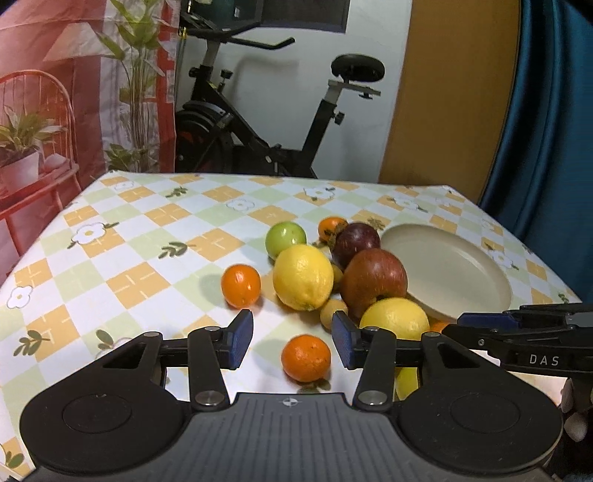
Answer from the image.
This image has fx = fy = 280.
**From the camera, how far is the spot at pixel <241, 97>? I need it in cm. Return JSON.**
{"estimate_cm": 129.7}

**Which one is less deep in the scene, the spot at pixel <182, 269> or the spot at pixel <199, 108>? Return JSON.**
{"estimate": "spot at pixel <182, 269>"}

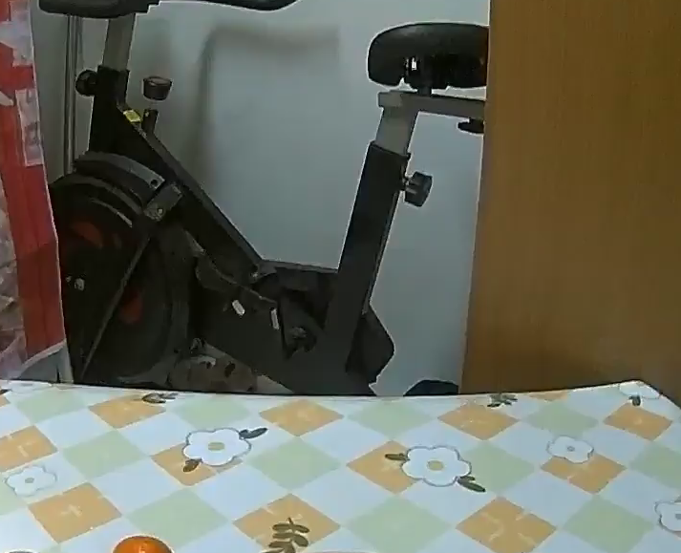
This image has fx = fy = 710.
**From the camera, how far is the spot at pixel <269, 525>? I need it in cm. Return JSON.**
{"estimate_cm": 48.3}

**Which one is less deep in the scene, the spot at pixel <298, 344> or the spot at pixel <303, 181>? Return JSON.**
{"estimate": "spot at pixel <298, 344>"}

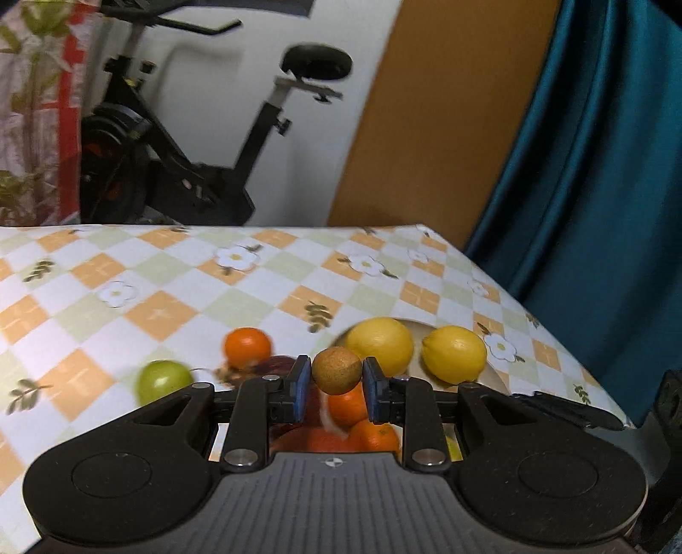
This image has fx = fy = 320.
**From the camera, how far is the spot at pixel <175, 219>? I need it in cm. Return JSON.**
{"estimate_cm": 102.1}

